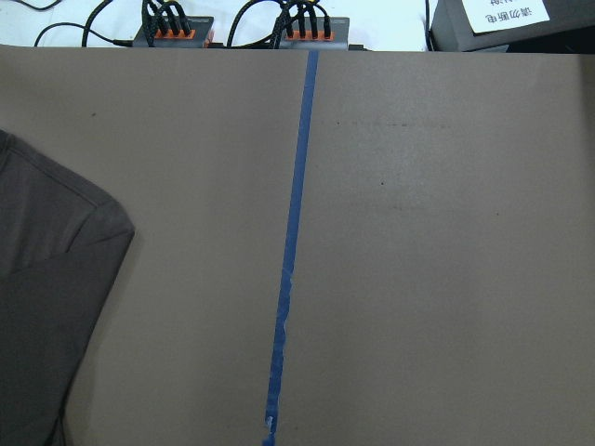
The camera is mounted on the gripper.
Point (140, 338) appears at a camera distance of 37.2 cm.
The range from the camera to point (306, 92) is 41.6 cm.
Looking through the camera, point (130, 194) is about 40.9 cm away.
